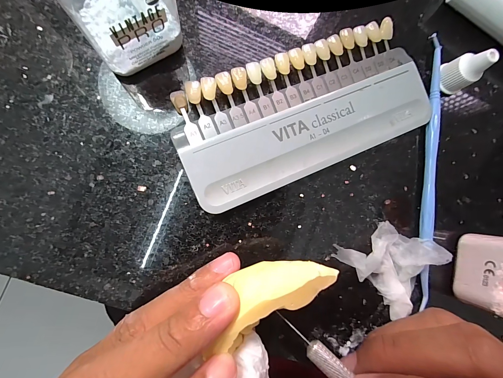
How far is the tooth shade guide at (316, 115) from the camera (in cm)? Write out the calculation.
Endpoints: (179, 158), (411, 57)
Actual span ≈ 14.3 cm
Span in the image = √((411 - 179)² + (158 - 57)²) = 253 px
Focal length ≈ 240 px
Distance from the camera = focal length · actual span / span in the image = 240 · 14.3 / 253 = 13.6 cm
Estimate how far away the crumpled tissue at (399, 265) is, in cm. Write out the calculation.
Endpoints: (334, 244), (403, 317)
Actual span ≈ 5.7 cm
Span in the image = √((403 - 334)² + (317 - 244)²) = 100 px
Distance from the camera = focal length · actual span / span in the image = 240 · 5.7 / 100 = 13.7 cm
